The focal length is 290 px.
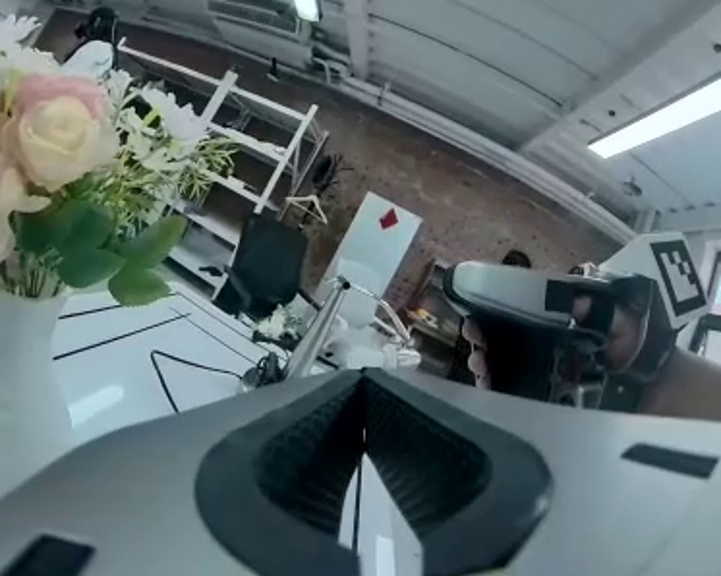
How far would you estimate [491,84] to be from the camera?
202.4 cm

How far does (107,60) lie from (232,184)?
1.451 metres

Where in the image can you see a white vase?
[8,370]

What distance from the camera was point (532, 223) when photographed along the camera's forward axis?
115.69 inches

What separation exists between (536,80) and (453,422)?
269.7cm

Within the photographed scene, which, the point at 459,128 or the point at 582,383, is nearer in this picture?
the point at 582,383

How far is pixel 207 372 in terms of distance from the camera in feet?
1.548

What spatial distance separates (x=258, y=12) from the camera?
194.6 cm

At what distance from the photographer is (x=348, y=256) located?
95.84 inches

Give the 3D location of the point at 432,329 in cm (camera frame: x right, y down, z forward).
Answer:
(67.1, 40.3, 277.5)

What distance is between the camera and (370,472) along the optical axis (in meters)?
0.455

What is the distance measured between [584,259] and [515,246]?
3.164ft

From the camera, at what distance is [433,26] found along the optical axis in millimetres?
1664

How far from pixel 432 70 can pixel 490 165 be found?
1.212 m

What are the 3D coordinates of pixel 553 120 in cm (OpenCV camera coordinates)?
(173.2, -138.4, 201.3)

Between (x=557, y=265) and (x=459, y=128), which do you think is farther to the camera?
(x=557, y=265)

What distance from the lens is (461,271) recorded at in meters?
0.181

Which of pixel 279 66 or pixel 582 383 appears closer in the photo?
pixel 582 383
